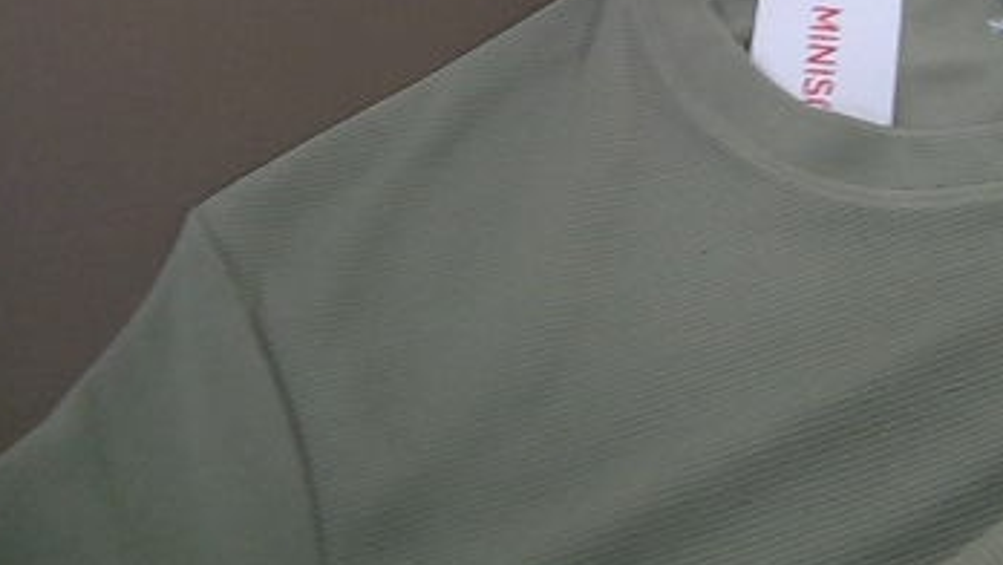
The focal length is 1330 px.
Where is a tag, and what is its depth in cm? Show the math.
Pixel: (828, 12)
Endpoints: (759, 10), (900, 24)
Apparent size = √((900 - 759)² + (24 - 10)²) = 142 px
Actual size ≈ 4.0 cm
Distance = focal length · actual size / apparent size = 1330 · 4.0 / 142 = 37.5 cm
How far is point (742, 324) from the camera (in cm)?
34.0
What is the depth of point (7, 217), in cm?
37.1
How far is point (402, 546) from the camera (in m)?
0.315
